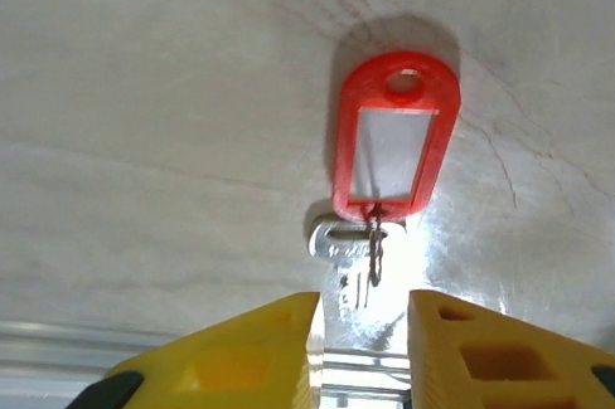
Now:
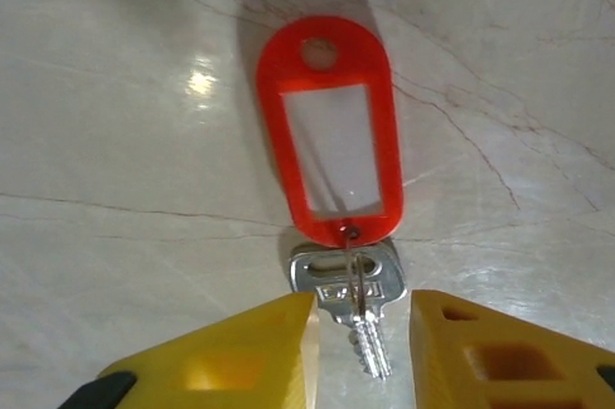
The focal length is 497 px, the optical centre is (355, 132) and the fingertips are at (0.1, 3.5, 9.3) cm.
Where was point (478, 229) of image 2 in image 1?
[477, 217]
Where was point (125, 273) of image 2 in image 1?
[157, 218]
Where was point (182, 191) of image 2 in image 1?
[236, 164]
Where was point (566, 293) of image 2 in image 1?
[525, 265]
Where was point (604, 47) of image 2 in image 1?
out of view
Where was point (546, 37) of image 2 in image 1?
[590, 96]
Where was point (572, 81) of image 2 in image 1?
[596, 128]
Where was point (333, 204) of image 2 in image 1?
[369, 191]
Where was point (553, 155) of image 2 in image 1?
[558, 175]
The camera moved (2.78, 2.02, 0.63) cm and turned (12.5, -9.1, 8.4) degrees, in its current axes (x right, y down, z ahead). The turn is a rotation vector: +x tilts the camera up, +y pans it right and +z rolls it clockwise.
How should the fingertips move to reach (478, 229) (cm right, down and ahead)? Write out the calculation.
In image 1: (477, 217)
Lens distortion: small
With the camera's turn undone = (477, 217) rotated by (-12.5, 9.1, -8.4) degrees = (597, 315)
Shift in x = 597 - 478 = 119 px
Pixels from centre = 597 - 355 = 242 px
Depth = (focal length × move right - pixels from centre × move ahead) / shift = (497 × 2.78 - 242 × 0.63) / 119 = (1381.66 - 152.46) / 119 = 1229.2 / 119 = 10.3 cm
Right of the camera = (x - centre x) × depth / focal length = (478 - 355) × 10.3 / 497 = 2.5 cm
Down from the camera = (y - centre y) × depth / focal length = (229 - 132) × 10.3 / 497 = 2.0 cm
Offset = (right, down, depth) - fingertips = (2.5, 2.0, 10.3) - (0.1, 3.5, 9.3) = (2.4, -1.5, 1.0) cm
Between the fingers? no
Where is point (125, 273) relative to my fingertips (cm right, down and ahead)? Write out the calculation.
In image 1: (157, 218)
Lens distortion: small
With the camera's turn undone = (157, 218) rotated by (-12.5, 9.1, -8.4) degrees = (256, 352)
Shift in x = 256 - 125 = 131 px
Pixels from centre = 256 - 355 = -99 px
Depth = (focal length × move right - pixels from centre × move ahead) / shift = (497 × 2.78 - (-99) × 0.63) / 131 = (1381.66 - (-62.37)) / 131 = 1444.03 / 131 = 11.0 cm
Right of the camera = (x - centre x) × depth / focal length = (125 - 355) × 11.0 / 497 = -5.1 cm
Down from the camera = (y - centre y) × depth / focal length = (273 - 132) × 11.0 / 497 = 3.1 cm
Offset = (right, down, depth) - fingertips = (-5.1, 3.1, 11.0) - (0.1, 3.5, 9.3) = (-5.2, -0.4, 1.7) cm
Between the fingers? no
